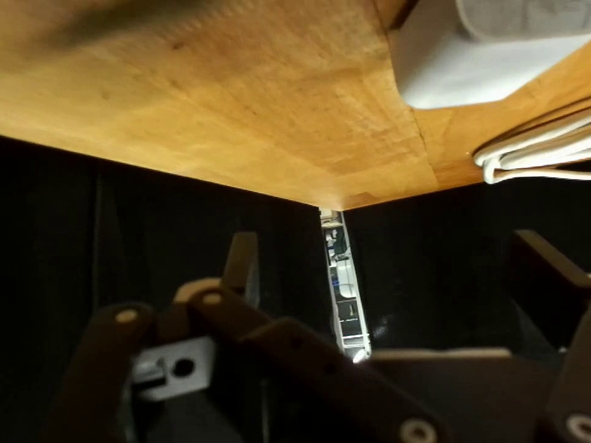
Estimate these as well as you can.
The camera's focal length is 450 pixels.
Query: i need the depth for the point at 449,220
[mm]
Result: 609mm
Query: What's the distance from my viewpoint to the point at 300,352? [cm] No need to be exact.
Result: 8cm
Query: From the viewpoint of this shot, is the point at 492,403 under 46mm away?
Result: nope
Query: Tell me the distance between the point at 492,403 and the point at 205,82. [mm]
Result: 132mm
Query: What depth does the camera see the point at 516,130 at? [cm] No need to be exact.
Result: 30cm
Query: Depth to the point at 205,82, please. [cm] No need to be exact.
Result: 16cm
